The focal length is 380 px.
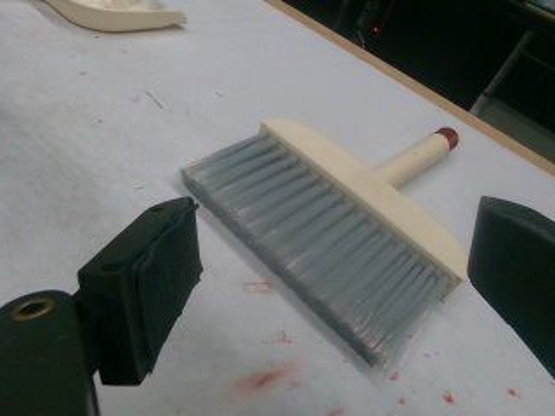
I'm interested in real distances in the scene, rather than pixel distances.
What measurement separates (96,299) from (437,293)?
0.578ft

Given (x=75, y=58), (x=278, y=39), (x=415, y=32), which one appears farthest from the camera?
(x=415, y=32)

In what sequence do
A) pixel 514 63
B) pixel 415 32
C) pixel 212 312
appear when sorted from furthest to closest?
pixel 415 32, pixel 514 63, pixel 212 312

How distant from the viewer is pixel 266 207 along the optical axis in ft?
0.686

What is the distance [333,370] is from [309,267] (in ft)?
0.161

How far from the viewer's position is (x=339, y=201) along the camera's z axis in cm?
22.6

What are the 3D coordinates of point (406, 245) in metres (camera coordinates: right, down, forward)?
(0.074, 0.021, 0.212)

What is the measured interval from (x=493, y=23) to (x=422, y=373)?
66.82 inches

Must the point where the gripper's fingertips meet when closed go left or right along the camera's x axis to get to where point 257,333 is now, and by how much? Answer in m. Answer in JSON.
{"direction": "left", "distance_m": 0.026}

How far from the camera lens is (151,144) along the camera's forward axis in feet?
0.792

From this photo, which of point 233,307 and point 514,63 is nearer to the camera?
point 233,307

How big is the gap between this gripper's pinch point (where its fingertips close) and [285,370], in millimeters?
80

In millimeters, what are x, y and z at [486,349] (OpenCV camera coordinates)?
(113, 77, 196)

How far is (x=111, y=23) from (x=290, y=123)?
0.188m

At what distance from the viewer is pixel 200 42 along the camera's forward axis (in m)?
0.368

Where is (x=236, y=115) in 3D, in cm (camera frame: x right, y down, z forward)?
(-3.1, -7.2, 29.4)

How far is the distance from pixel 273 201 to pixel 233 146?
50 millimetres

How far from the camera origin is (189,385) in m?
0.146

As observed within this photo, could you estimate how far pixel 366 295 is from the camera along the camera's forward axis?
7.26 inches

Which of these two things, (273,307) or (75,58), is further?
(75,58)

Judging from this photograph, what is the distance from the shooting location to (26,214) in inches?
7.18

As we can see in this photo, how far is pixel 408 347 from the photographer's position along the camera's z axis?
18.4 centimetres

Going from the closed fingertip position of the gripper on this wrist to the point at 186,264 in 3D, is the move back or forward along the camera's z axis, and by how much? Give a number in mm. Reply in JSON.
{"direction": "back", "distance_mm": 19}

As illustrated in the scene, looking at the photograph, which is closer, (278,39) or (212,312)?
(212,312)

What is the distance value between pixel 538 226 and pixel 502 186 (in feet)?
0.980

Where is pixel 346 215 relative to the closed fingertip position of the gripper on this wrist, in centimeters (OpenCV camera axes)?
(2.4, -0.2, 10.9)

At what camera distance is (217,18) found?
427mm
